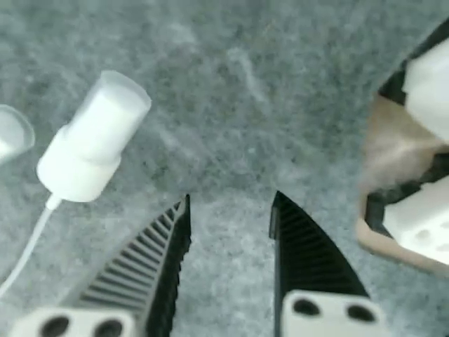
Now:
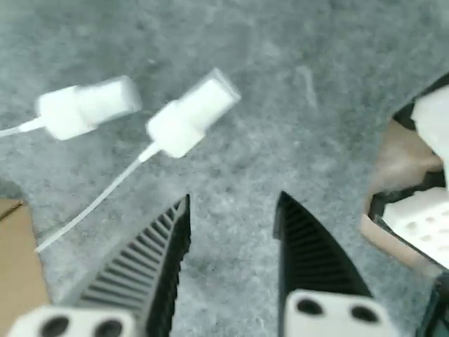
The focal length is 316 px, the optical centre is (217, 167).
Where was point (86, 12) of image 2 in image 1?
out of view
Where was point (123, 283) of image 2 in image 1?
on the gripper
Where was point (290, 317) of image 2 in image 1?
on the gripper
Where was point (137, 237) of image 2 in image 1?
on the gripper
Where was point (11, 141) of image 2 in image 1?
out of view
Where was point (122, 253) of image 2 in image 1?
on the gripper
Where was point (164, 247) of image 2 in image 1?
on the gripper
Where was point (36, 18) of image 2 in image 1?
out of view
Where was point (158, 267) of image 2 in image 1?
on the gripper
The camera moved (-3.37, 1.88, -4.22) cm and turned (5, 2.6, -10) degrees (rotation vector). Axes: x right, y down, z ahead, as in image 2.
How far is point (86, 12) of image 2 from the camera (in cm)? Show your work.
In image 1: out of view, so can't triangulate
Estimated depth ≈ 15.3 cm
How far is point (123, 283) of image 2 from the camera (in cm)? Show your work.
In image 1: it moves with the camera, so can't triangulate
Estimated depth ≈ 8.7 cm
